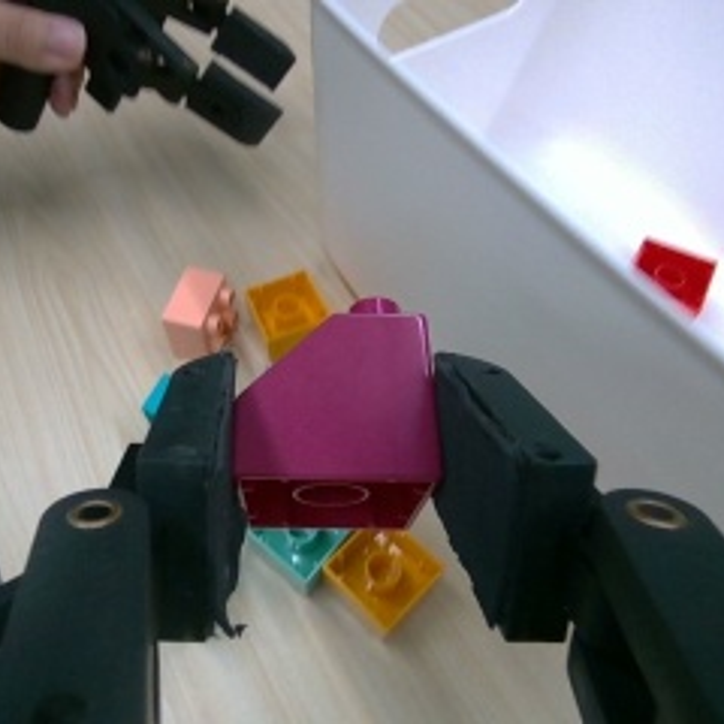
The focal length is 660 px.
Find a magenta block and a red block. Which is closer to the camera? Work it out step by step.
Magenta block: at (336, 450), depth: about 9.7 cm
Red block: at (680, 269), depth: about 29.3 cm
Depths: 9.7 < 29.3
Closer: magenta block
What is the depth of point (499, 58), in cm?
31.8
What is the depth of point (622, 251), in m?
0.33
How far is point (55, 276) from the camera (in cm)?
35.1
